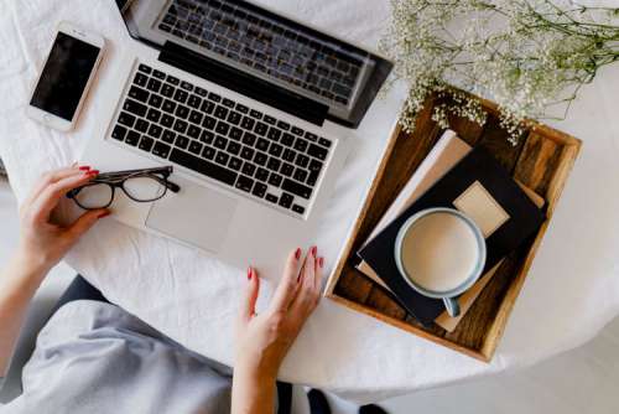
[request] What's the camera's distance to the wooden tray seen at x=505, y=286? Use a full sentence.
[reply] From the viewpoint of this photo, the wooden tray seen at x=505, y=286 is 96.3 cm away.
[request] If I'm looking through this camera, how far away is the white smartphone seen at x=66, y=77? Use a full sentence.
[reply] The white smartphone seen at x=66, y=77 has a depth from the camera of 99.3 cm.
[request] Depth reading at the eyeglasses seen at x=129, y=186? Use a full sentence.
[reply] Seen from the camera, the eyeglasses seen at x=129, y=186 lies at a depth of 97.9 cm.
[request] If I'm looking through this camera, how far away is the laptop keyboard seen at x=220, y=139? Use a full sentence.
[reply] The laptop keyboard seen at x=220, y=139 appears at a camera distance of 97.9 cm.
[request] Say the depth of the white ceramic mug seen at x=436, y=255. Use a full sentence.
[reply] The range from the camera to the white ceramic mug seen at x=436, y=255 is 90.4 cm.
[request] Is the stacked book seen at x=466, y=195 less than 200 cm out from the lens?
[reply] yes
